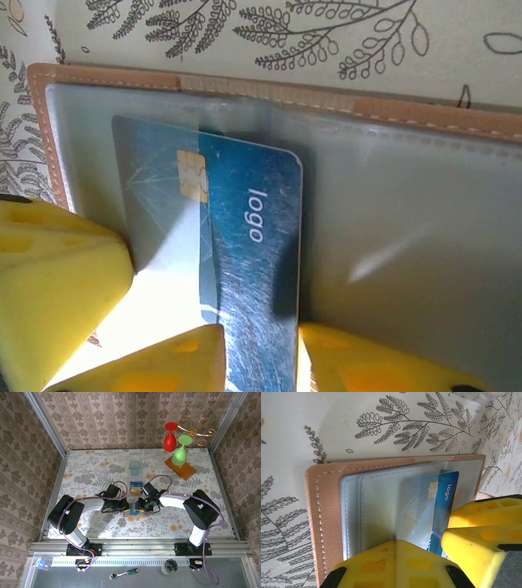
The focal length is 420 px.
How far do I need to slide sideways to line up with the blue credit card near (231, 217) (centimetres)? left by 0.7
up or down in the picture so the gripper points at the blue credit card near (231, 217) up
